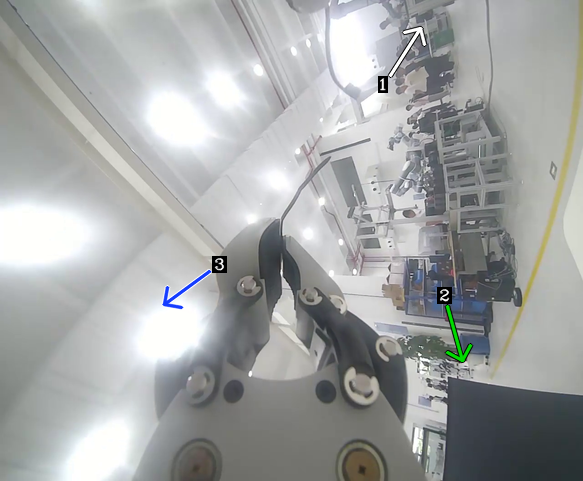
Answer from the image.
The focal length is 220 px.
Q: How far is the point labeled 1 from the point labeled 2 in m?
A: Approx. 8.51 m
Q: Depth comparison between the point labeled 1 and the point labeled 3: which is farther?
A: The point labeled 1
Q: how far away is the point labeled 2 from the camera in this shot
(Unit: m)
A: Approx. 4.34 m
